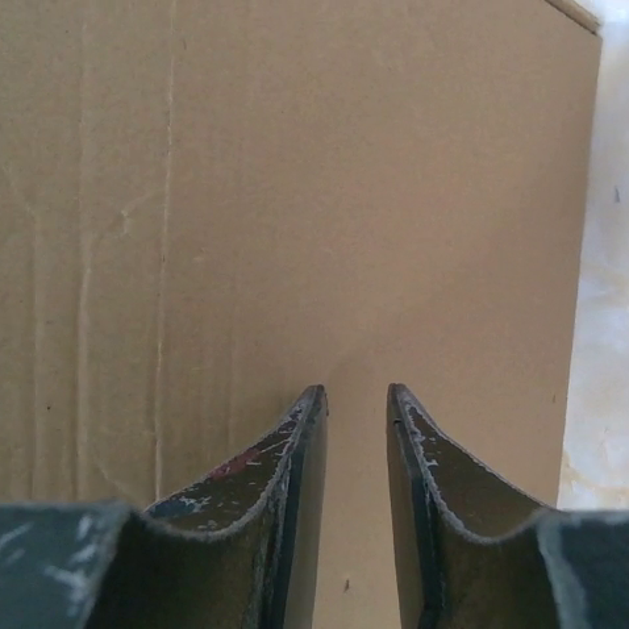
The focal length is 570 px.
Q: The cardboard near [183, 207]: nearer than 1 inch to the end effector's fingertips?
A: No
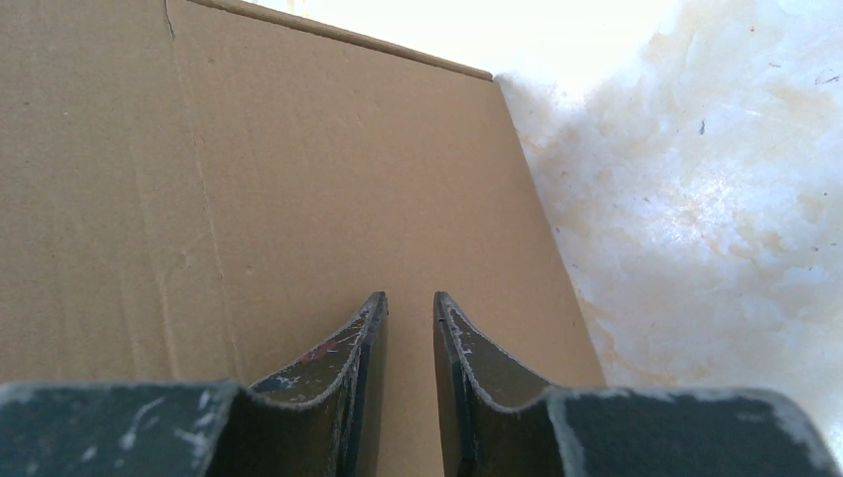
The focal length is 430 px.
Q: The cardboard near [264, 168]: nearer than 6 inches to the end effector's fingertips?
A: Yes
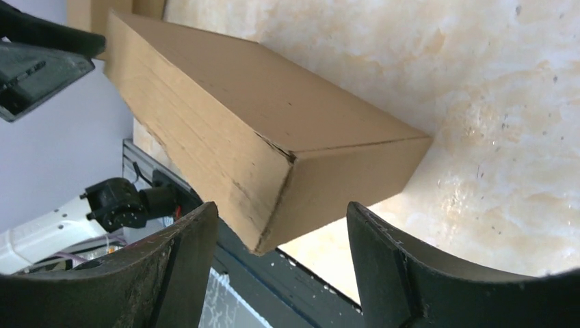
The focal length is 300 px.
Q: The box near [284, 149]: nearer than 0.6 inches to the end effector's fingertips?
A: No
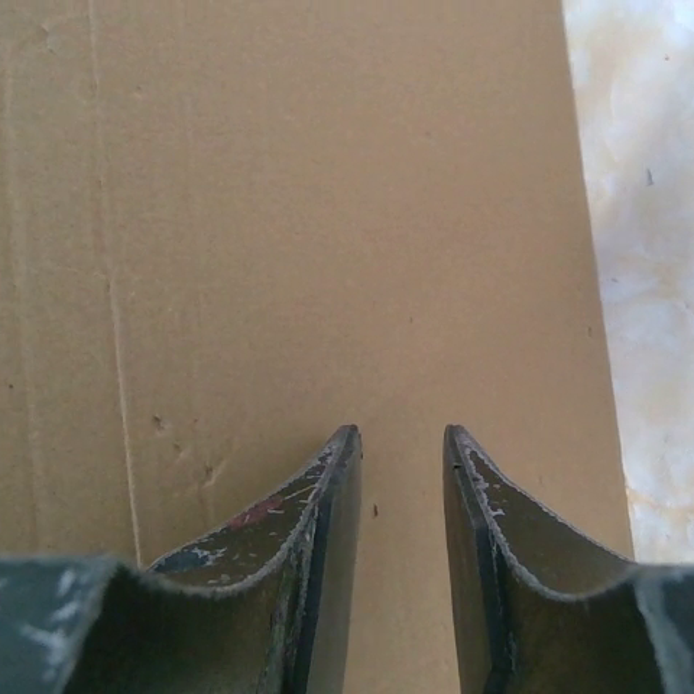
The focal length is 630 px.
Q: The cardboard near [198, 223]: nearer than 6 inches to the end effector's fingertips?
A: Yes
